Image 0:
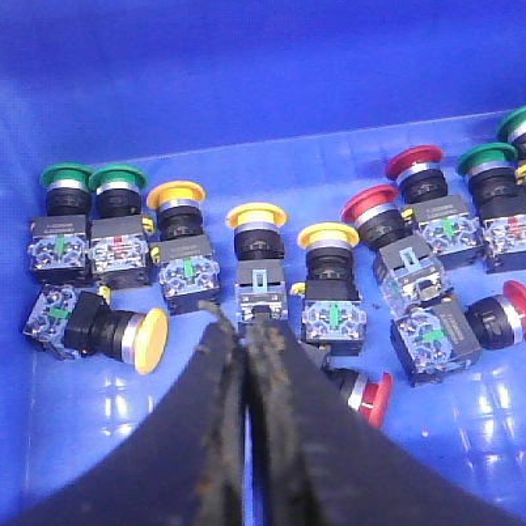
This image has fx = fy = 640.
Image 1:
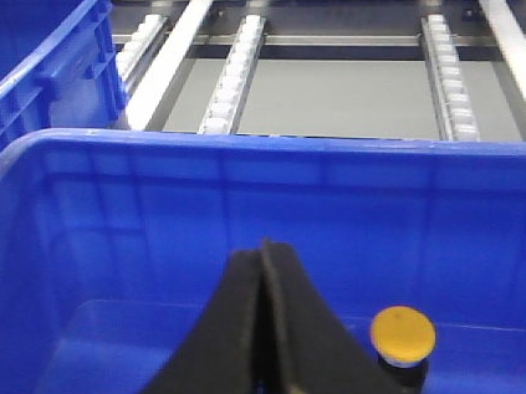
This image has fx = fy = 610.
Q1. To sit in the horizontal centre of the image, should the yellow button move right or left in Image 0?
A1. right

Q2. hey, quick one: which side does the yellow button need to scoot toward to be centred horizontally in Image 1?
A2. left

